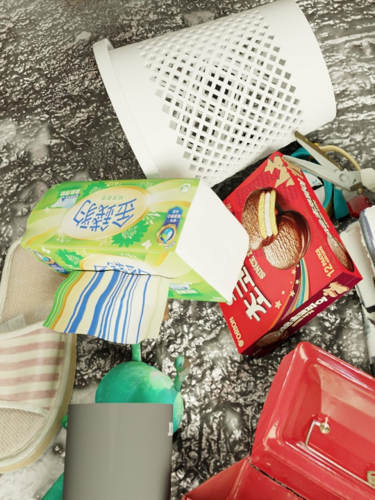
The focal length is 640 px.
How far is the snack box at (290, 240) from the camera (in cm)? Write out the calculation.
Opposite edges: (232, 191), (305, 324)
True size: about 15.0 cm
Size in pixels = sqrt((305 - 232)^2 + (324 - 191)^2) = 152 px
Distance = focal length * true size / size in pixels = 640 * 15.0 / 152 = 63.2 cm
